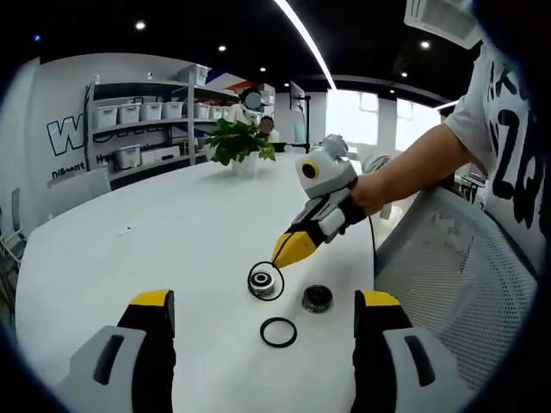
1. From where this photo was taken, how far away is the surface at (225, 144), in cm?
82.3cm
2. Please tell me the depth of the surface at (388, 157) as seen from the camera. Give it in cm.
97.4cm
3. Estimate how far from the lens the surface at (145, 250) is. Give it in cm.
32.3cm
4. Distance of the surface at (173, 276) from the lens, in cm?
26.8cm
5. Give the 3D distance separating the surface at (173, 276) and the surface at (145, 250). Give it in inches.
4.7in
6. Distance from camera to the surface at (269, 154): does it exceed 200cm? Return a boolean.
false
